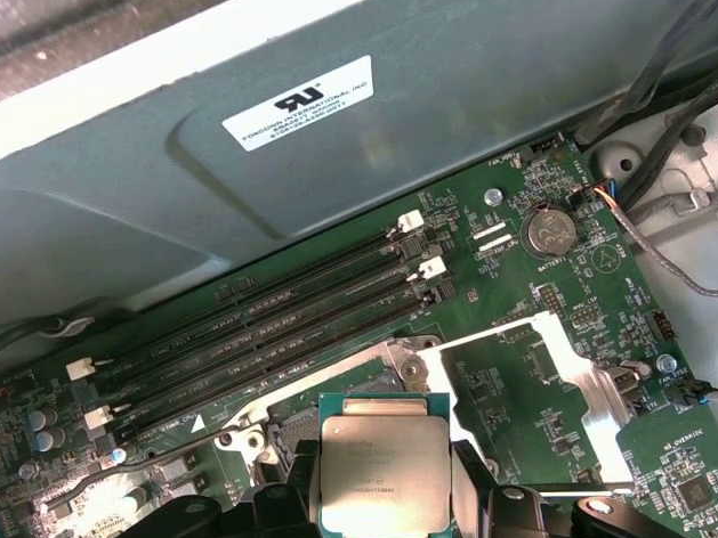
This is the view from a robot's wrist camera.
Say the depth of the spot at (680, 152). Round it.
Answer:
22cm
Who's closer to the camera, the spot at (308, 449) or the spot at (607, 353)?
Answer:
the spot at (308, 449)
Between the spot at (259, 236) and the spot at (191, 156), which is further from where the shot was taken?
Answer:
the spot at (259, 236)
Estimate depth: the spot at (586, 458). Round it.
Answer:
18cm
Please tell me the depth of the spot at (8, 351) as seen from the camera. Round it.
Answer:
17cm
